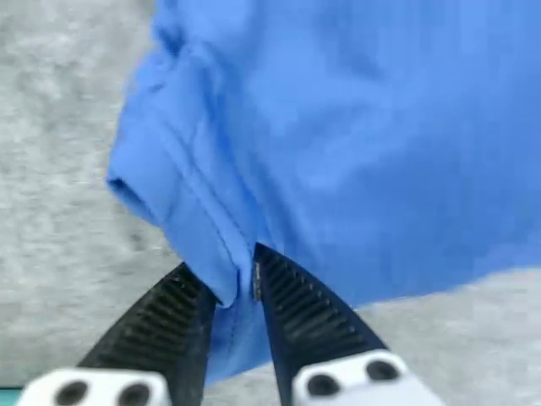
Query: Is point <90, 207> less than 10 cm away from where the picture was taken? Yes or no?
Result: No
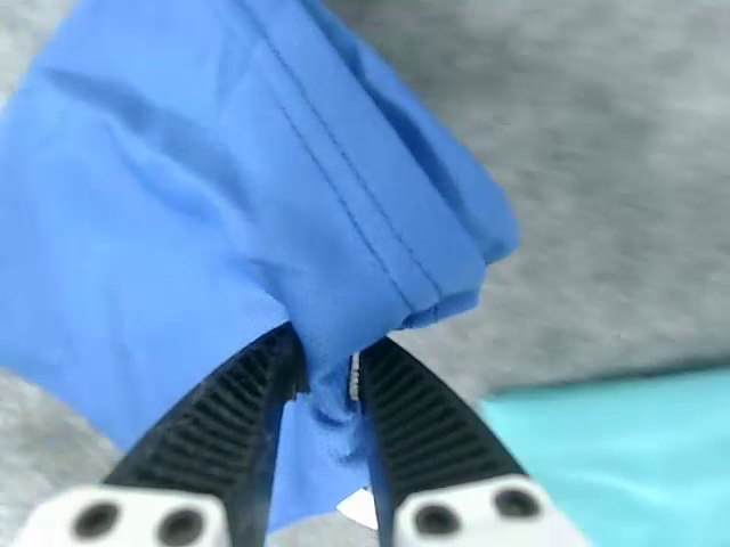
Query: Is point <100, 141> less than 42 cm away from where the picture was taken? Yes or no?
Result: Yes
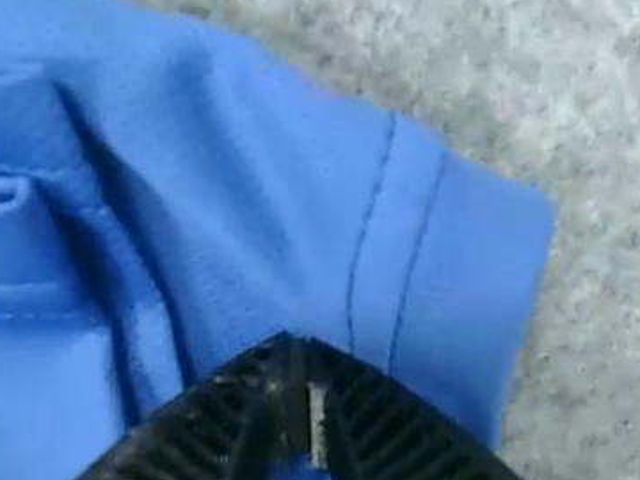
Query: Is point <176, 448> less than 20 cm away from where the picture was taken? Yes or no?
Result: Yes
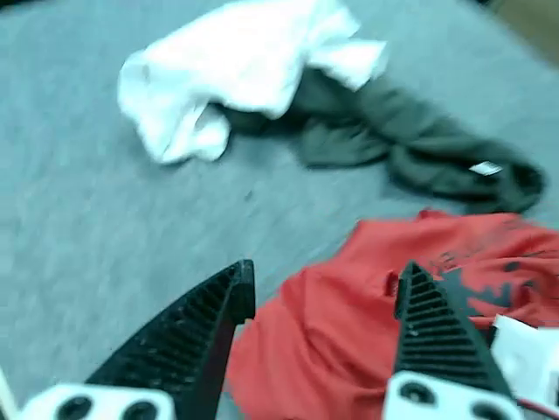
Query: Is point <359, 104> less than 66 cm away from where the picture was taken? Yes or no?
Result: Yes
